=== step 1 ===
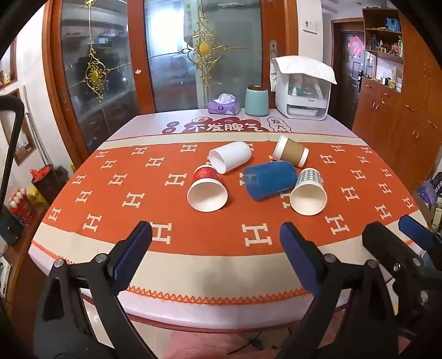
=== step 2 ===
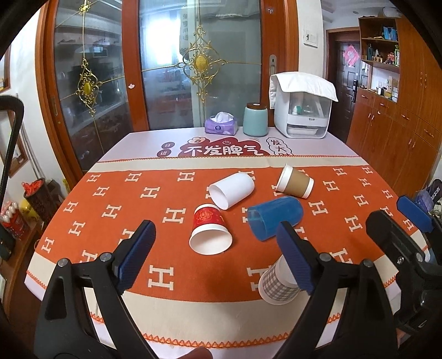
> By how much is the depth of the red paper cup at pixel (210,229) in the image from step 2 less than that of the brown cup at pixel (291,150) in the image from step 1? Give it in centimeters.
14.0 cm.
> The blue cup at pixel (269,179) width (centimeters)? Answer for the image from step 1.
Approximately 6.8 cm.
